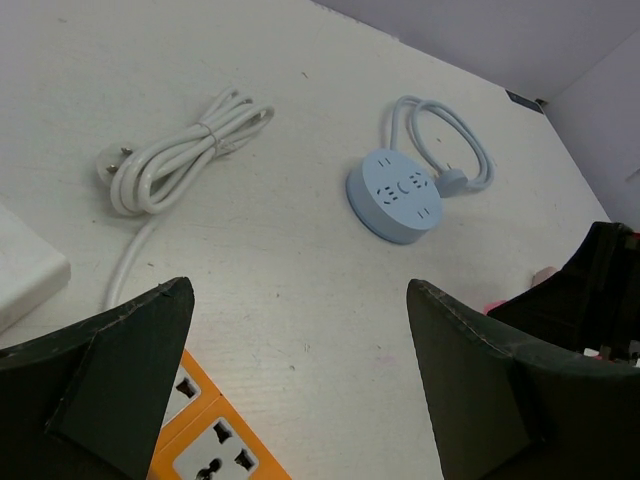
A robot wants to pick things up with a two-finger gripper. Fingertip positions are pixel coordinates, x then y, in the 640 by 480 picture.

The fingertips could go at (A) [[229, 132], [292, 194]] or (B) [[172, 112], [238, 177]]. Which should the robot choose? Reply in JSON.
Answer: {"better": "B", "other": "finger_hits_object"}

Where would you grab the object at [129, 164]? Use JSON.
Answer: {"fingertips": [[166, 133], [224, 182]]}

